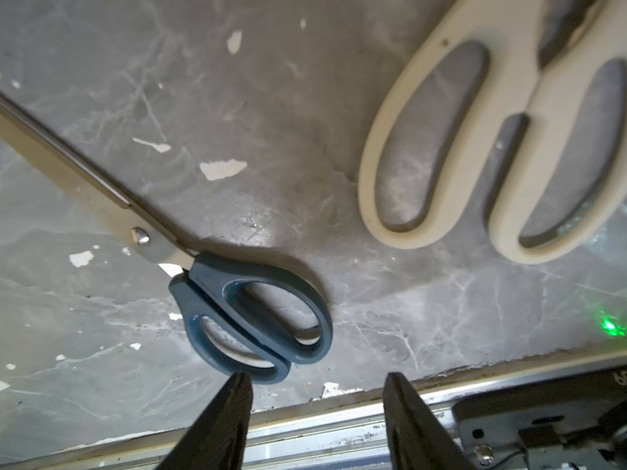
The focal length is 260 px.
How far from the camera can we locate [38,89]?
84 millimetres

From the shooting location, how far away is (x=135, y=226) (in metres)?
0.106

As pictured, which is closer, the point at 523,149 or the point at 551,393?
the point at 523,149

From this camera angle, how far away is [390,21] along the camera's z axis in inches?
2.85

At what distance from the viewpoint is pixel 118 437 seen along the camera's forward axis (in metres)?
0.202

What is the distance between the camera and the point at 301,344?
0.438 feet

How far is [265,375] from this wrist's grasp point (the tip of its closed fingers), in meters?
0.061

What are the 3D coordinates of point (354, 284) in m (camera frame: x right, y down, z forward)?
(0.019, 0.021, 0.119)

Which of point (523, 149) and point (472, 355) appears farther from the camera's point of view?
point (472, 355)

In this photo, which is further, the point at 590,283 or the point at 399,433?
the point at 590,283

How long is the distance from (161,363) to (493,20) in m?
0.203

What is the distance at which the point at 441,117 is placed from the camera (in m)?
0.083

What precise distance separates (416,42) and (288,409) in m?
0.192

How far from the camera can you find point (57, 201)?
103 millimetres

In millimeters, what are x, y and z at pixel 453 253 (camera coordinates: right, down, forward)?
(57, 7, 109)

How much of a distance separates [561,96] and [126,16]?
0.418ft

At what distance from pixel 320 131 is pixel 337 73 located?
0.053 feet

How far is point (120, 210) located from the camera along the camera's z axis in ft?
0.340

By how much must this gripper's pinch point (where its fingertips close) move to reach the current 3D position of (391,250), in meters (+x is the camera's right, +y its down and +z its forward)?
(0.033, -0.045, 0.015)

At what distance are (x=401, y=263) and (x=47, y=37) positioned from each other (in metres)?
0.138

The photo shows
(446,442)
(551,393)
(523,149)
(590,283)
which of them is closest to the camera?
(446,442)

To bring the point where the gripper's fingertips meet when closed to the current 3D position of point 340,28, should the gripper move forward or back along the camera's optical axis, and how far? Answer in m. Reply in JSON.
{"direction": "back", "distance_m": 0.021}

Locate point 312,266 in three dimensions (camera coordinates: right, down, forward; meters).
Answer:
(0.000, 0.013, 0.115)

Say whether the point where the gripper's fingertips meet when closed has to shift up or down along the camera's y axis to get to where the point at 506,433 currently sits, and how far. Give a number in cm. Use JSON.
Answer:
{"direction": "down", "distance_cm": 4.6}

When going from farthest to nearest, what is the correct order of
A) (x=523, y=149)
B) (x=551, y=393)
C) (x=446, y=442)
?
1. (x=551, y=393)
2. (x=523, y=149)
3. (x=446, y=442)

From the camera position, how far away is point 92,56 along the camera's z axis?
0.258 ft
